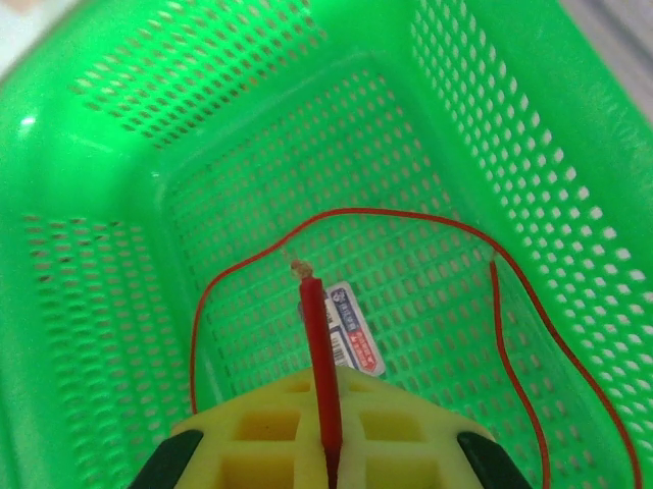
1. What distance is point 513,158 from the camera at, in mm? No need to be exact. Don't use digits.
One hundred sixty-three millimetres.
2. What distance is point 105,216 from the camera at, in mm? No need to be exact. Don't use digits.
Two hundred forty-three millimetres.
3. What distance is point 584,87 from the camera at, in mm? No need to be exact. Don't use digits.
One hundred fifteen millimetres.
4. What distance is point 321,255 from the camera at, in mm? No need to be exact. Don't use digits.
Two hundred thirty-five millimetres.
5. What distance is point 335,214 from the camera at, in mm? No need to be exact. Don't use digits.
Two hundred thirty-two millimetres.
